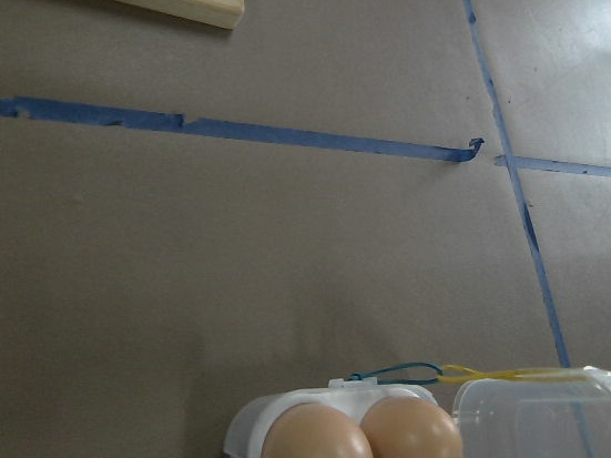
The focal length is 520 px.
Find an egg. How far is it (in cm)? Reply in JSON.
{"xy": [312, 434], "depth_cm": 20.2}
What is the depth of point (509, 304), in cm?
36.6
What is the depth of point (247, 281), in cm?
25.7
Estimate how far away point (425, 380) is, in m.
0.298
